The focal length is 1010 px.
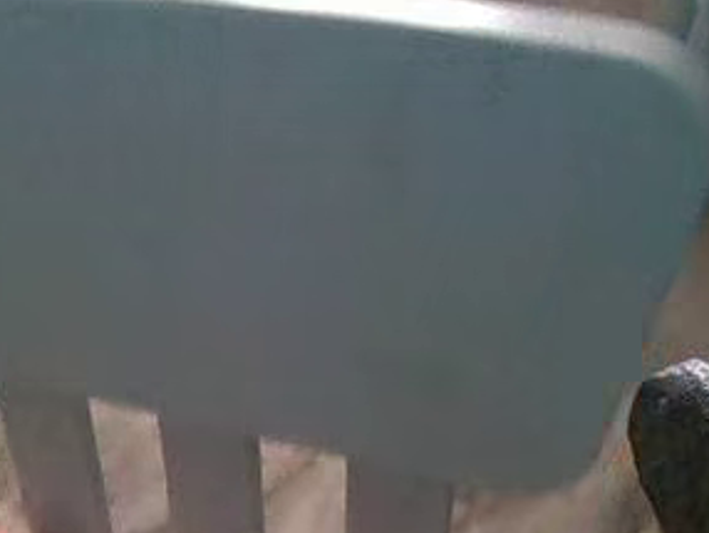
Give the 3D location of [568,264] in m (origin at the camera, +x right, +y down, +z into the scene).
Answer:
(0.067, 0.000, 0.331)

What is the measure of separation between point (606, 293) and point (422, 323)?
0.209 feet

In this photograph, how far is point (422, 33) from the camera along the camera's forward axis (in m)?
0.305

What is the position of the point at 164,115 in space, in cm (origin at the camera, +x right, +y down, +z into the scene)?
(-6.6, -5.1, 34.5)

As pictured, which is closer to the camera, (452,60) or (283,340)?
(452,60)

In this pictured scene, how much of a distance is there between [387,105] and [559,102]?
5.1 centimetres

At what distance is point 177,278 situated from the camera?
15.15 inches

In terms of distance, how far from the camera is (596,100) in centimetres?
30.1

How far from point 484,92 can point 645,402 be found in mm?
215

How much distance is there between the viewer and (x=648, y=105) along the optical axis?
11.74 inches

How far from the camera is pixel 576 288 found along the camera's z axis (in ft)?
1.102

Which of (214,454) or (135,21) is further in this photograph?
(214,454)

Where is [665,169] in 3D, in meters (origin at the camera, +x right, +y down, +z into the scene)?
(0.089, -0.027, 0.306)

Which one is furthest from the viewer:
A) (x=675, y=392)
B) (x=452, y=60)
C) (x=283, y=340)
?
(x=283, y=340)

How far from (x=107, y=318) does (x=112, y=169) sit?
0.073 meters

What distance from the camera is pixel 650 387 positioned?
4.11 inches

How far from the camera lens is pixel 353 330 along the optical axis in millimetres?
373

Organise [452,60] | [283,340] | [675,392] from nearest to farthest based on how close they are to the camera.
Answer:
[675,392], [452,60], [283,340]

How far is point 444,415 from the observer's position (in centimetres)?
38.3

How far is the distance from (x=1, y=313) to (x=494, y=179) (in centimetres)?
22.9

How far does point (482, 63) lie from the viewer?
30.4 cm

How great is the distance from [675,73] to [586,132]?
0.029 meters
